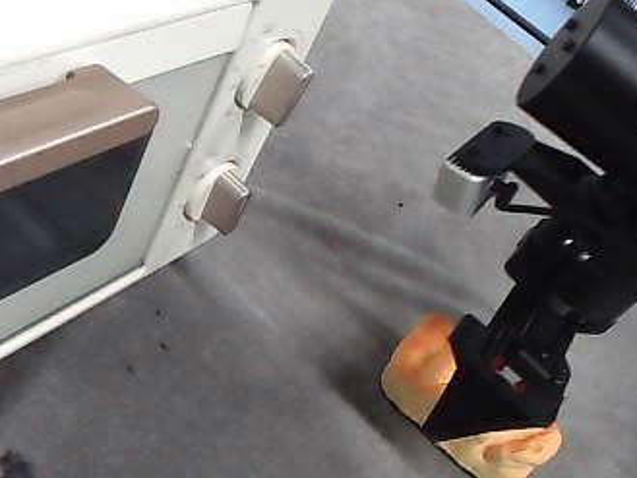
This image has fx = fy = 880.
Pixel (x=74, y=252) lies at roughly 38.7 cm from the camera.
Pixel (x=556, y=99) lies at roughly 36.6 cm from the camera.
Pixel (x=150, y=455) lies at roughly 41.9 cm from the camera.
Pixel (x=515, y=233) lies at roughly 68.8 cm from the camera.
Pixel (x=204, y=120) lies at roughly 38.8 cm from the camera.
